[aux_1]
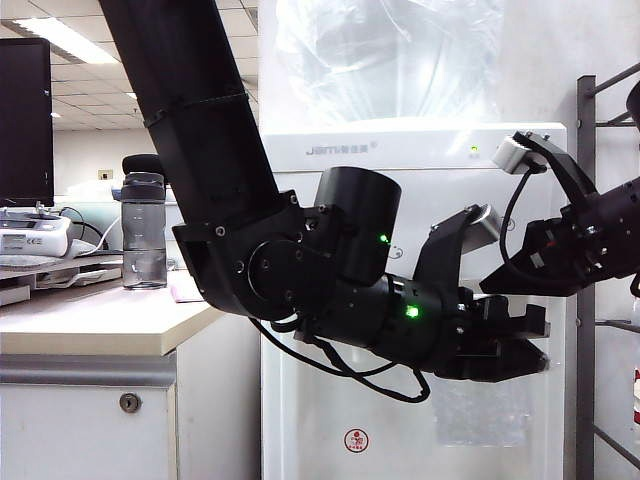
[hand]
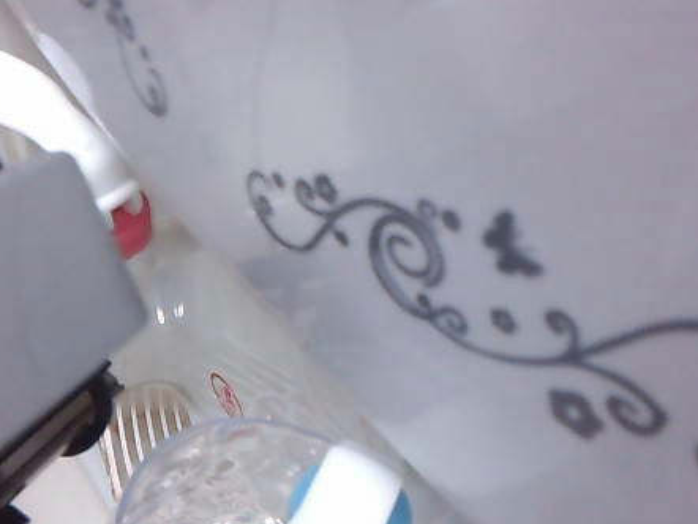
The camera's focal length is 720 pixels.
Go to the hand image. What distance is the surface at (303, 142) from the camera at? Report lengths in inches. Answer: approx. 3.8 inches
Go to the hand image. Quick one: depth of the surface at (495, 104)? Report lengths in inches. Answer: approx. 2.8 inches
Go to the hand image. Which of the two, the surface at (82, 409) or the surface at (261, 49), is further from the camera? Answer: the surface at (82, 409)
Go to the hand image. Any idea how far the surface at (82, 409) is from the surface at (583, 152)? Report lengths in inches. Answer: approx. 5.2 inches
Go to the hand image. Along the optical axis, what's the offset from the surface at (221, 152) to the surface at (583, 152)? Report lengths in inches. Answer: approx. -2.0 inches
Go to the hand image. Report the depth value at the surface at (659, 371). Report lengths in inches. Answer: approx. 2.7 inches
